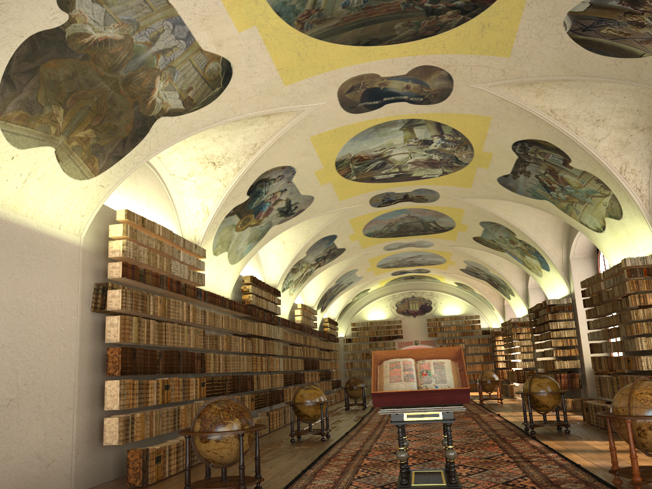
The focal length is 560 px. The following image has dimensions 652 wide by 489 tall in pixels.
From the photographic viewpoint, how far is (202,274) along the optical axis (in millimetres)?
13648

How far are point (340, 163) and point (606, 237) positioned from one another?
7.43 m

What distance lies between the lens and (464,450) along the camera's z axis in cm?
1138

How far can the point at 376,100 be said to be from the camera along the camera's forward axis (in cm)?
1237

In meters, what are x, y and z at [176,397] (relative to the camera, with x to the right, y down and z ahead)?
(-3.08, 2.93, 11.66)

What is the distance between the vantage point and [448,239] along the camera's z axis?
25520 mm

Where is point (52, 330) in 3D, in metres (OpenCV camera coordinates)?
(-4.22, 1.15, 8.72)

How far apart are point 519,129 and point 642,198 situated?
10.2ft

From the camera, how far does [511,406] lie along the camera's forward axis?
22315 millimetres

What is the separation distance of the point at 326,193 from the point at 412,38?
7.72 metres

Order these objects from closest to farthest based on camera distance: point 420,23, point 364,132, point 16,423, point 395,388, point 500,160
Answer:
point 395,388
point 16,423
point 420,23
point 364,132
point 500,160

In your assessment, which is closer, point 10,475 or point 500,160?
point 10,475

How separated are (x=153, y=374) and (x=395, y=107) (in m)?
7.69

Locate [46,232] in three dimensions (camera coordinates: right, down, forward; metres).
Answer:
(-4.34, -0.37, 8.76)

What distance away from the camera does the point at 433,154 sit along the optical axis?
15597 millimetres

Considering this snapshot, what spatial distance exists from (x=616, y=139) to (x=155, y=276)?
1013cm

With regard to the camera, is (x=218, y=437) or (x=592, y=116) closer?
(x=218, y=437)

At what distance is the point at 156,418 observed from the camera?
1070cm

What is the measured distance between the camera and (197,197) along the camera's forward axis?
13.8 metres

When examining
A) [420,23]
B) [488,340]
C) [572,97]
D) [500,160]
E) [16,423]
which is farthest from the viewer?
[488,340]

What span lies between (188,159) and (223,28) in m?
4.63

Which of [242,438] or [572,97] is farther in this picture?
[572,97]

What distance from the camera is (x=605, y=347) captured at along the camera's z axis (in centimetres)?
1412
